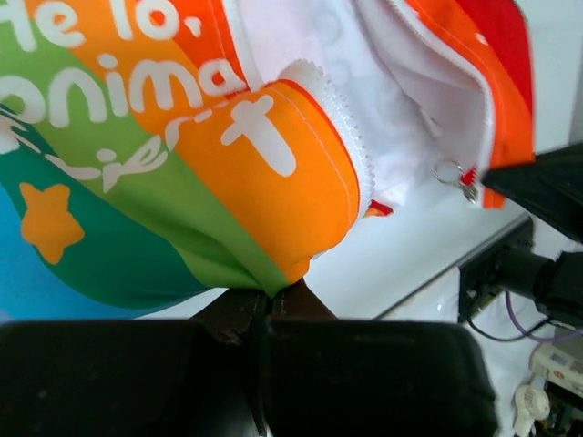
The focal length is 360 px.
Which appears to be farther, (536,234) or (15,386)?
(536,234)

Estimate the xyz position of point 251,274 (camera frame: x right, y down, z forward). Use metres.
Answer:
(-0.012, 0.016, 0.110)

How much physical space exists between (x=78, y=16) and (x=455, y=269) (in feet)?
1.506

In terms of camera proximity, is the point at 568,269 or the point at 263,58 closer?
the point at 263,58

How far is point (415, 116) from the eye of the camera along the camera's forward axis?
32.3 cm

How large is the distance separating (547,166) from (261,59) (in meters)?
0.211

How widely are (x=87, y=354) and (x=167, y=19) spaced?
19.7 centimetres

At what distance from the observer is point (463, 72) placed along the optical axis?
243 mm

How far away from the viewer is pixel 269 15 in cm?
23.3

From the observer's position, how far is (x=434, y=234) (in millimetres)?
418

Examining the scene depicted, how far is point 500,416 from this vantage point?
29 mm

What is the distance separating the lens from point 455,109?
0.908 feet

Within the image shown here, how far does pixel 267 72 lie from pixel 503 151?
0.179 meters

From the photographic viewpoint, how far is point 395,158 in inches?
13.18

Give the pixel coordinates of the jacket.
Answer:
(273, 173)

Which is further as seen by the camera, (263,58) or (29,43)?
(263,58)

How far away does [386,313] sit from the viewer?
40.0 centimetres

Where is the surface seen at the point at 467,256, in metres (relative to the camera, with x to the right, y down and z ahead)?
(0.239, 0.047, 0.483)
